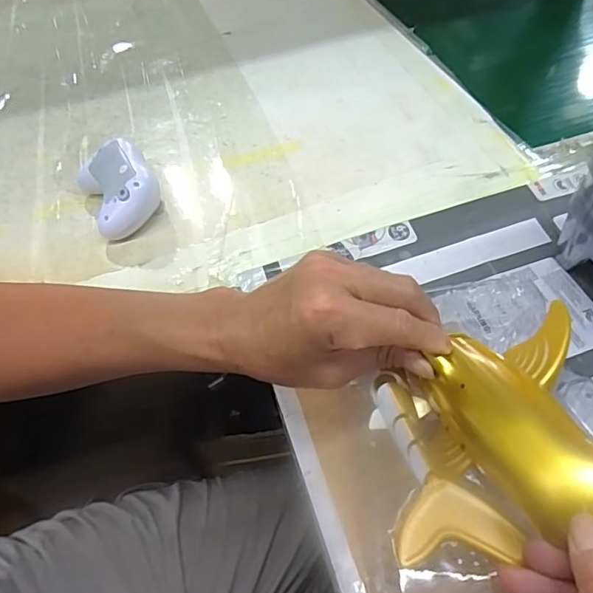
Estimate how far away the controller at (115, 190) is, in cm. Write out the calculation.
Edges: (94, 153), (143, 227)
Real size ≈ 8.8 cm
Apparent size = √((143 − 94)² + (227 − 153)²) = 89 px
Focal length ≈ 520 px
Depth = focal length × real size ÷ apparent size = 520 × 8.8 ÷ 89 = 51.4 cm
